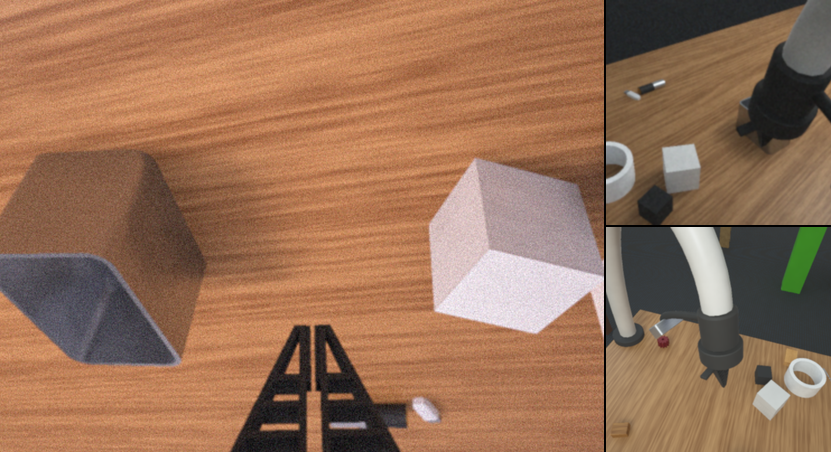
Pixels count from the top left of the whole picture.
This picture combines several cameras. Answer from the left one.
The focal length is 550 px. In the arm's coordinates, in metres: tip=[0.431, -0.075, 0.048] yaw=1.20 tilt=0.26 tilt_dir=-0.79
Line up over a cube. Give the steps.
Cube: pixel (512, 249)
Going straight down, the gripper lands at: (340, 52)
Gap right in the picture ≈ 0.079 m
Gap up in the picture ≈ -0.059 m
Picture right, in the arm's axes = (cos(yaw), sin(yaw)) = (cos(1.20), sin(1.20)) = (0.362, 0.932)
Picture up, in the arm's axes = (-sin(yaw), cos(yaw)) = (-0.932, 0.362)
Move = gap right × picture right + gap up × picture up = 0.079 × (0.362, 0.932) + (-0.059) × (-0.932, 0.362) = (0.084, 0.052) m
Goal = tip + move = (0.431, -0.075) + (0.084, 0.052) = (0.515, -0.023) m
Length of the move = √(0.084² + 0.052²) = 0.099 m
Lined up to begin with (within 0.02 m)? 0.099 ≥ 0.02, so no
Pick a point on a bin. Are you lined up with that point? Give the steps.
Bin: pixel (108, 227)
Going straight down, the gripper lands at: (340, 52)
Gap right in the picture ≈ -0.103 m
Gap up in the picture ≈ -0.065 m
Picture right, in the arm's axes = (cos(yaw), sin(yaw)) = (cos(1.20), sin(1.20)) = (0.362, 0.932)
Picture up, in the arm's axes = (-sin(yaw), cos(yaw)) = (-0.932, 0.362)
Move = gap right × picture right + gap up × picture up = -0.103 × (0.362, 0.932) + (-0.065) × (-0.932, 0.362) = (0.023, -0.120) m
Goal = tip + move = (0.431, -0.075) + (0.023, -0.120) = (0.454, -0.195) m
Length of the move = √(0.023² + (-0.120)²) = 0.122 m
Lined up (within 0.02 m)? 0.122 ≥ 0.02, so no
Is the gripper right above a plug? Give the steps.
Plug: pixel (426, 409)
Going straight down, the gripper lands at: (340, 52)
Gap right in the picture ≈ 0.087 m
Gap up in the picture ≈ -0.358 m
Picture right, in the arm's axes = (cos(yaw), sin(yaw)) = (cos(1.20), sin(1.20)) = (0.362, 0.932)
Picture up, in the arm's axes = (-sin(yaw), cos(yaw)) = (-0.932, 0.362)
Move = gap right × picture right + gap up × picture up = 0.087 × (0.362, 0.932) + (-0.358) × (-0.932, 0.362) = (0.365, -0.049) m
Goal = tip + move = (0.431, -0.075) + (0.365, -0.049) = (0.796, -0.124) m
Length of the move = √(0.365² + (-0.049)²) = 0.368 m
Lined up (within 0.02 m)? 0.368 ≥ 0.02, so no
